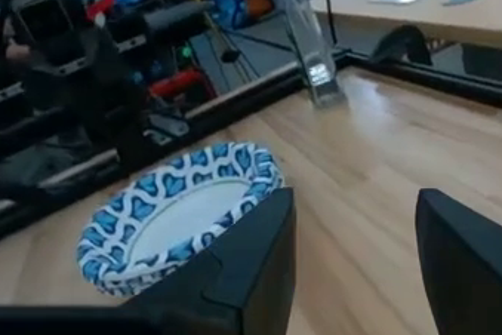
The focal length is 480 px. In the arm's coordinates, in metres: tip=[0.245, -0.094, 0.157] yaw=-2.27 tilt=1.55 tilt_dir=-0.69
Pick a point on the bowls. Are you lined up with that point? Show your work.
Bowls: at (181, 220)
Where the gripper would land if lowered straight down: below the image
Gap right in the image ≈ -0.193 m
Gap up in the image ≈ 0.300 m
Image right, in the arm's axes = (cos(yaw), sin(yaw)) = (cos(-2.27), sin(-2.27)) = (-0.644, -0.765)
Image up, in the arm's axes = (-sin(yaw), cos(yaw)) = (0.765, -0.644)
Move = gap right * image right + gap up * image up = -0.193 * (-0.644, -0.765) + 0.300 * (0.765, -0.644) = (0.354, -0.046) m
Target = tip + move = (0.245, -0.094) + (0.354, -0.046) = (0.599, -0.140) m
Distance to move = sqrt(0.354^2 + (-0.046)^2) = 0.357 m
Lined up (within 0.02 m)? 0.357 >= 0.02, so no
